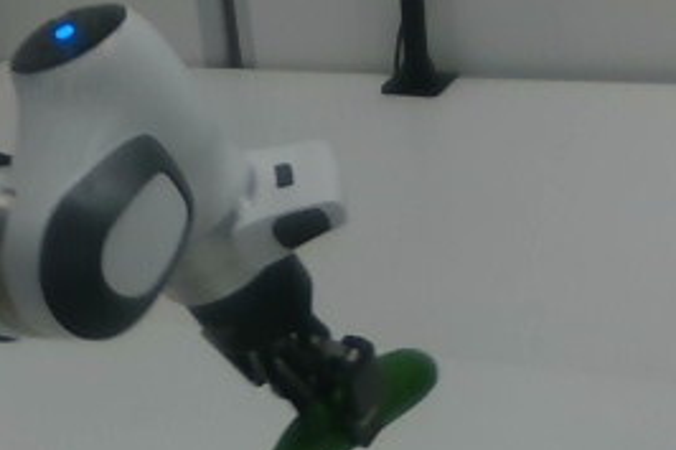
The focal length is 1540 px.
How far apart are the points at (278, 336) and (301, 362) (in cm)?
3.9
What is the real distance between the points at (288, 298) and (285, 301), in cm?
0.2
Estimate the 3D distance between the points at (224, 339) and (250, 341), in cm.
1.6
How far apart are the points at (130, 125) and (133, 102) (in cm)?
1.2
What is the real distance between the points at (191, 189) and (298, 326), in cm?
13.1
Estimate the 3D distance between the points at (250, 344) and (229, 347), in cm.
1.5
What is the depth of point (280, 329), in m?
0.934
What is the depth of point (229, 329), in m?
0.931
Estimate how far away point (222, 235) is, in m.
0.874
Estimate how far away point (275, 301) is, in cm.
92.3
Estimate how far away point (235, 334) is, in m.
0.934
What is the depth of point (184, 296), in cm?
90.7
